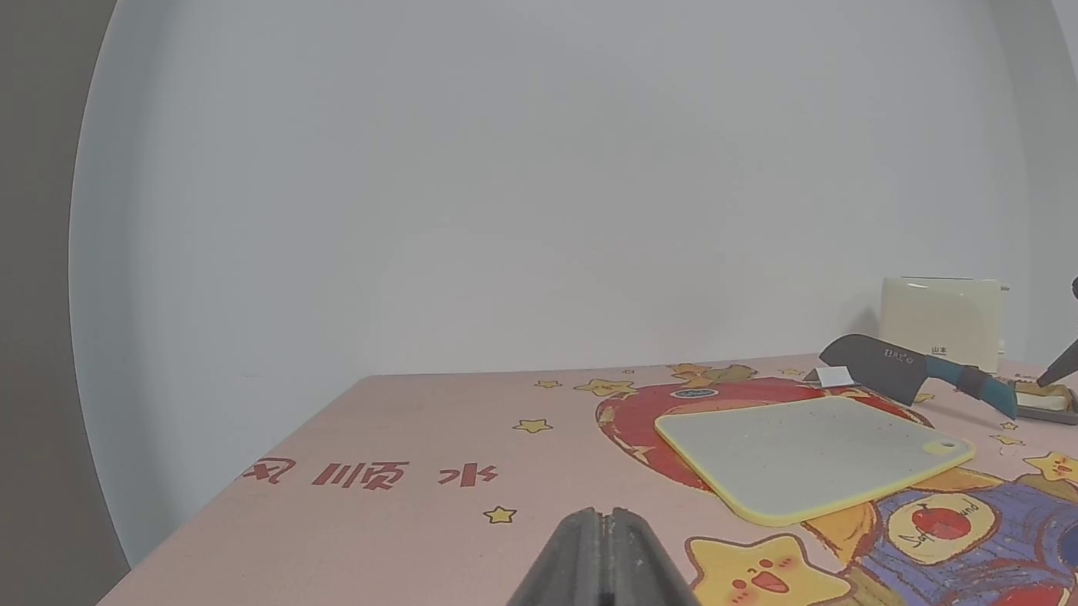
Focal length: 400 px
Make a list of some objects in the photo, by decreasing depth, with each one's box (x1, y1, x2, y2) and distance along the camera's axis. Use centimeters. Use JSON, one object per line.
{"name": "black knife", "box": [820, 334, 1018, 419], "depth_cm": 44.2}
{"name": "white cutting board", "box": [656, 397, 975, 526], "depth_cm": 29.2}

